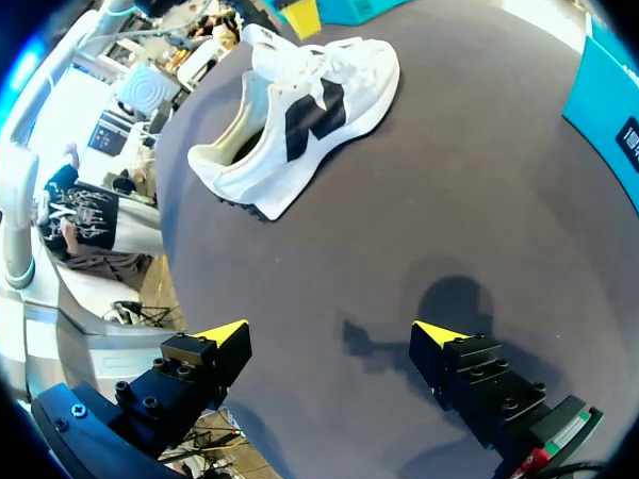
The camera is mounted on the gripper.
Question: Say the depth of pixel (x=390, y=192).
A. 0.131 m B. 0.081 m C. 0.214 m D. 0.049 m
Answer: C. 0.214 m

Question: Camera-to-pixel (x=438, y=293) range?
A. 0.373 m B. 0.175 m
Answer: B. 0.175 m

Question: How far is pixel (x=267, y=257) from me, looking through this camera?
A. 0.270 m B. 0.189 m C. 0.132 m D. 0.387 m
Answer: A. 0.270 m

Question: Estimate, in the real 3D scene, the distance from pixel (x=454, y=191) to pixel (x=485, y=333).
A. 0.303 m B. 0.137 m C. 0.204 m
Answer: B. 0.137 m

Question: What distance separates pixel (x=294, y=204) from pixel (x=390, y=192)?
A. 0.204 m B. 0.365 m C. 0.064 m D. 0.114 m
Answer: D. 0.114 m

